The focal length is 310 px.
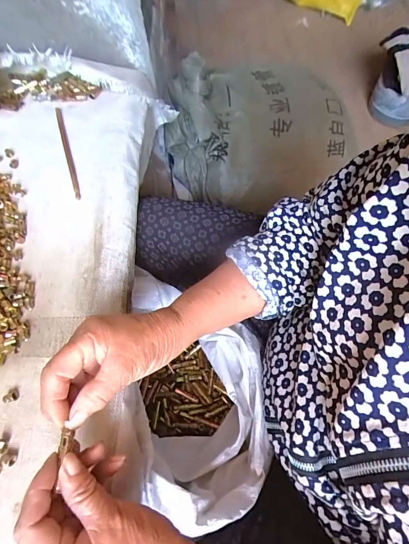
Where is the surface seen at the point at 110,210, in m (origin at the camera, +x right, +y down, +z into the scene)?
(-0.117, -0.077, 0.381)

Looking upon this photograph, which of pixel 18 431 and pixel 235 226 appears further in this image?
pixel 235 226

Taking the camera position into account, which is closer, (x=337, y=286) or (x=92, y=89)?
(x=337, y=286)

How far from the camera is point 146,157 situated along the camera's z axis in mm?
501

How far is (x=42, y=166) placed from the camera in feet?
1.399

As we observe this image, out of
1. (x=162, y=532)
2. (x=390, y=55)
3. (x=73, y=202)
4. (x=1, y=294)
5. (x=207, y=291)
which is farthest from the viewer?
(x=390, y=55)

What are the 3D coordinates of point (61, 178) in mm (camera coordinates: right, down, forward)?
(-193, -126, 411)

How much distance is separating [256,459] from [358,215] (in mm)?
307

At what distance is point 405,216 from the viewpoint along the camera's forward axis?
20.3 centimetres

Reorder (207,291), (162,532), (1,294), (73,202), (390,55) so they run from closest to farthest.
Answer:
1. (162,532)
2. (207,291)
3. (1,294)
4. (73,202)
5. (390,55)

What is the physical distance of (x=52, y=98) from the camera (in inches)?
18.62

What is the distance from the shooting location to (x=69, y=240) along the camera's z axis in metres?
0.380

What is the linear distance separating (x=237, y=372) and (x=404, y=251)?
276mm

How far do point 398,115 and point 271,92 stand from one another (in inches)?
42.03

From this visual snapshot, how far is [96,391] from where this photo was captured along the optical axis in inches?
9.10

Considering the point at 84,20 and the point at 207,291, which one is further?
the point at 84,20

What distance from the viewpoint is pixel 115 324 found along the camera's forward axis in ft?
0.809

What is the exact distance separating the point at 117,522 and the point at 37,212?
0.351 metres

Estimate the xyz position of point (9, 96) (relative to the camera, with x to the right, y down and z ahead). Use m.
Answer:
(-0.306, -0.276, 0.477)

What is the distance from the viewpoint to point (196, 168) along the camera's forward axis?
0.706m

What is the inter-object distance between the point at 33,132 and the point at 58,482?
17.86 inches

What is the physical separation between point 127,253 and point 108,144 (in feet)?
0.582

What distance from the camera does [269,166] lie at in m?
0.719
